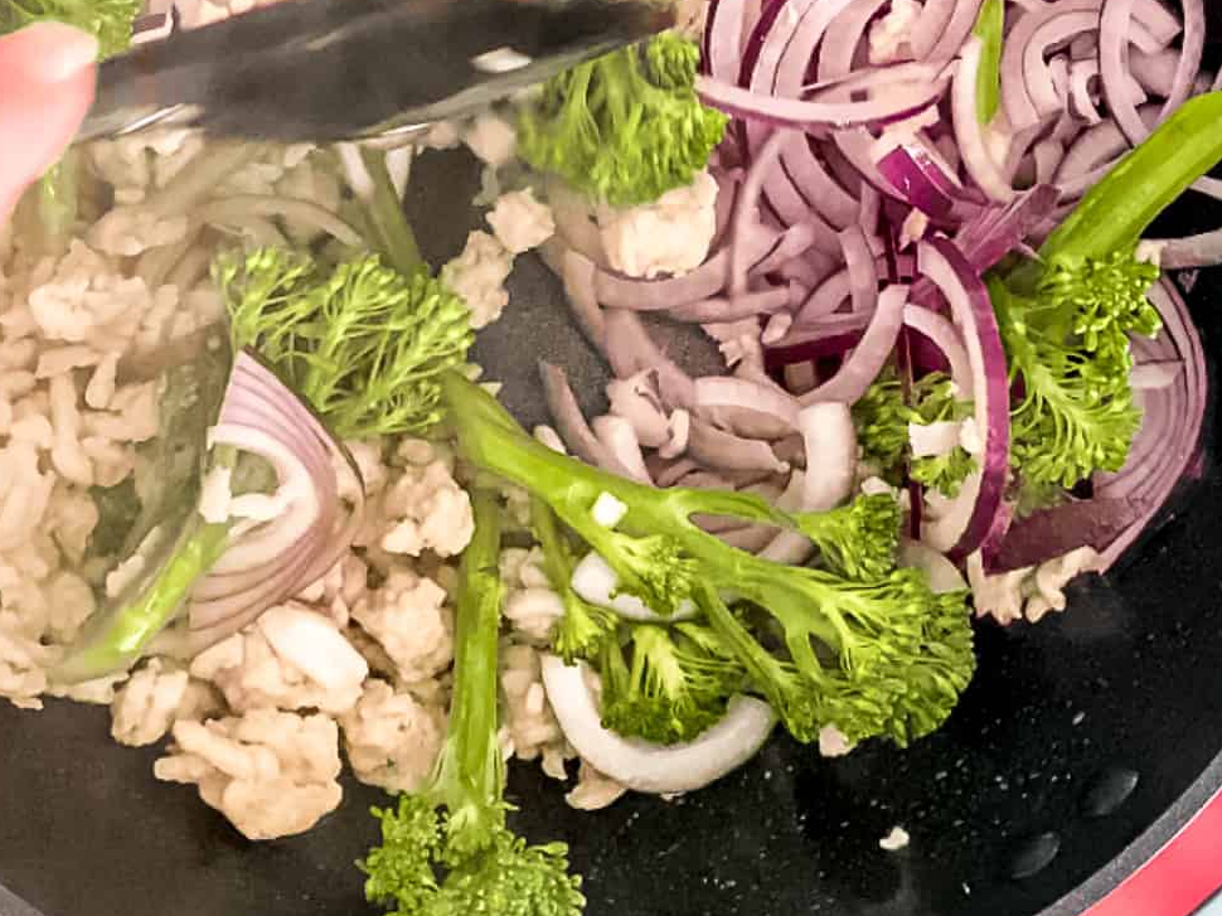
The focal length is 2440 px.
The depth of the spot at (689,236) is 40.5 centimeters.
From the viewpoint of this photo, the red stripe on handle is 40.2 centimeters away.
From the viewpoint of this photo, the broccoli stem @ (475,688) is 39.2 centimeters away.
The camera depth at the onion slice with purple edge @ (987,401) is 39.8 centimeters.
Measured from the camera, the spot at (803,120) is 41.3 centimeters away.
